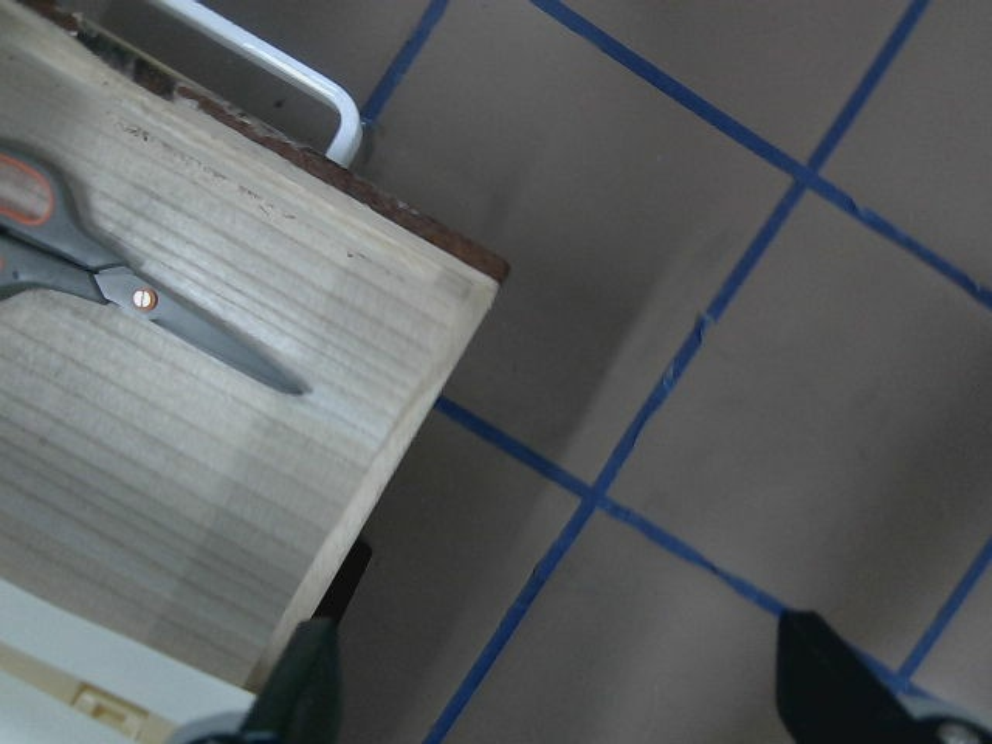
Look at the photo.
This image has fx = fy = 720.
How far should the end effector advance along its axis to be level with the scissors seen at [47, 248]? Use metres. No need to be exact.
0.17 m in the pointing direction.
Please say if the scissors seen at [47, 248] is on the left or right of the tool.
For the scissors seen at [47, 248], it's left.
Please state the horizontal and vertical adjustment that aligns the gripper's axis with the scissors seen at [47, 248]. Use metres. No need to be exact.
Go 0.21 m left and 0.10 m up.
